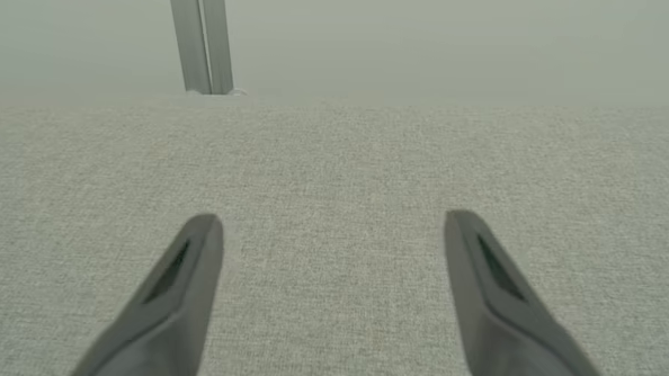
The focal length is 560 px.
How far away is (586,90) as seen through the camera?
0.812 meters

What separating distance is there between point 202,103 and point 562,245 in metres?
0.304

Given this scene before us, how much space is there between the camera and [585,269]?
0.278 metres

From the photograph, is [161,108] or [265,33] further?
[265,33]

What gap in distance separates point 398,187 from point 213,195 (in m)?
0.110

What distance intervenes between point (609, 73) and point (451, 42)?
23.2 cm

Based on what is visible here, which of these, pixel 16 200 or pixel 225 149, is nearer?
pixel 16 200

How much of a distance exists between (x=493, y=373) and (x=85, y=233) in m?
0.262

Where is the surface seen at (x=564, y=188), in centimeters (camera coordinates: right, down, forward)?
(13.9, 0.0, 34.2)

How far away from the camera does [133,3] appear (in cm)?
75.4

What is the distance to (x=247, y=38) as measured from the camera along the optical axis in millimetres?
777

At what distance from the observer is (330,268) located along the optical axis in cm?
27.3

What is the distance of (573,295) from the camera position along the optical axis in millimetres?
263

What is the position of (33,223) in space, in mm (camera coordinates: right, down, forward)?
(-167, 20, 300)

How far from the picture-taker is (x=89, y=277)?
26.5 centimetres

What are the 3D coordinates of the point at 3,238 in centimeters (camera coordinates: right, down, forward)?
(-17.8, 2.7, 29.0)

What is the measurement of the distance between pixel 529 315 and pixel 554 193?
27.4cm

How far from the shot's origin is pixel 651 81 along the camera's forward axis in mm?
803

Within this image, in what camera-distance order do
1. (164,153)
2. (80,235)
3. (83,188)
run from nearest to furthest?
(80,235)
(83,188)
(164,153)

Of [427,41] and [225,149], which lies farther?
[427,41]

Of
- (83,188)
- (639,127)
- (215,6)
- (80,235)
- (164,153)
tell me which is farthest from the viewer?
(215,6)

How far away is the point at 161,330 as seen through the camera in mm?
80

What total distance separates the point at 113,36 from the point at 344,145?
21.41 inches
